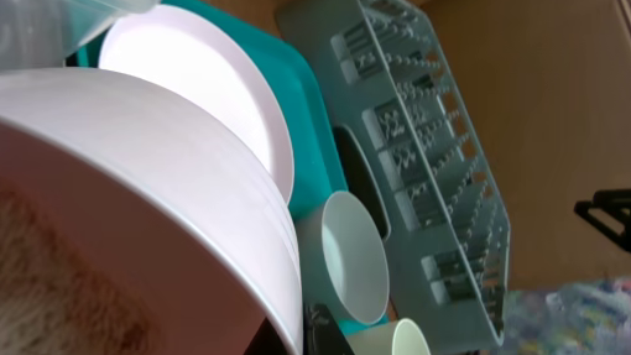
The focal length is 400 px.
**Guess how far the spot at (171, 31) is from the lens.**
about 29.8 cm

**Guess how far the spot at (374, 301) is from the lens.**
about 38.6 cm

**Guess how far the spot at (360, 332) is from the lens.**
about 32.7 cm

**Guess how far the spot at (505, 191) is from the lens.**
about 100.8 cm

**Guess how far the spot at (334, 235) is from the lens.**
about 41.7 cm

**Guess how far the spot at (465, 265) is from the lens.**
about 46.9 cm

